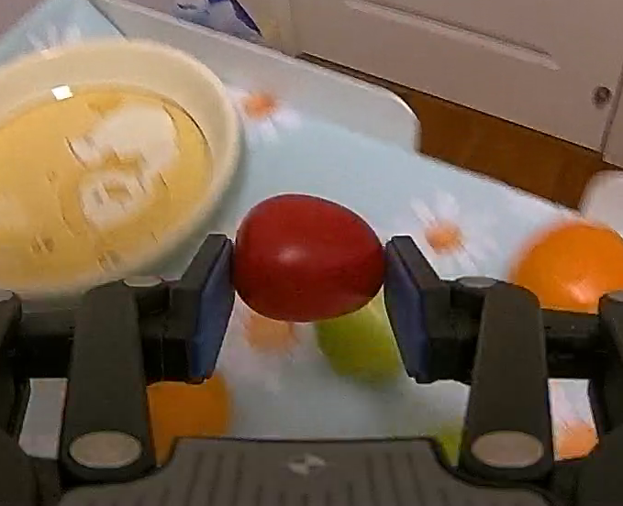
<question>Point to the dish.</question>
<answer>(75, 187)</answer>
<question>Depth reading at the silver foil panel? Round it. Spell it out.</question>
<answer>Silver foil panel not found.</answer>
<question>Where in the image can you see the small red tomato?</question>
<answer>(309, 269)</answer>
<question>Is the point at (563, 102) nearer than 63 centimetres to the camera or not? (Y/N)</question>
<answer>N.</answer>
